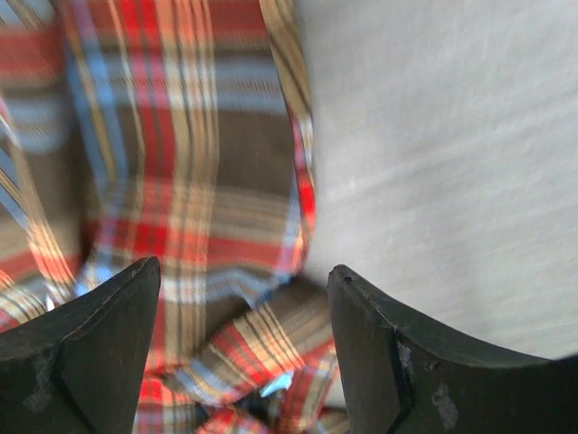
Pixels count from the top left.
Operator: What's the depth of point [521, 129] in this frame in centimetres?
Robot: 20
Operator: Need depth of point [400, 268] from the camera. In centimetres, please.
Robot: 25
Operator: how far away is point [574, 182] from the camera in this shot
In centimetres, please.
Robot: 21
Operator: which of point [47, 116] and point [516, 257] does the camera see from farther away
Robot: point [516, 257]
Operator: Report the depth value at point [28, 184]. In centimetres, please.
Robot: 21
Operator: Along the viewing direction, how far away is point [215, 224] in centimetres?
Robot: 23
